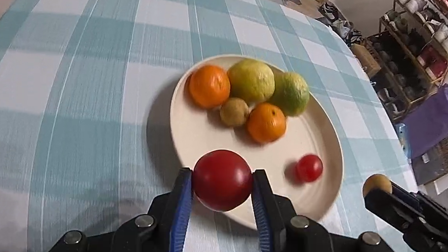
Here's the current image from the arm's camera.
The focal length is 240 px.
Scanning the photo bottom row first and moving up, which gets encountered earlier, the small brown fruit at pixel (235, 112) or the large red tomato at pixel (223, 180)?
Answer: the large red tomato
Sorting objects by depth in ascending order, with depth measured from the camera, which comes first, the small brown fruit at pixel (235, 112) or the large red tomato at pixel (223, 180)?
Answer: the large red tomato
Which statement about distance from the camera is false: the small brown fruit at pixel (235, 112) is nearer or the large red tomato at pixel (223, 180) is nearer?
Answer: the small brown fruit is nearer
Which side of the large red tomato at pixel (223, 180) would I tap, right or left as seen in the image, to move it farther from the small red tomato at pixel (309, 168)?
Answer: right
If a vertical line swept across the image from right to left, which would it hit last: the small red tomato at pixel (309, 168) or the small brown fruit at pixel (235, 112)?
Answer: the small brown fruit
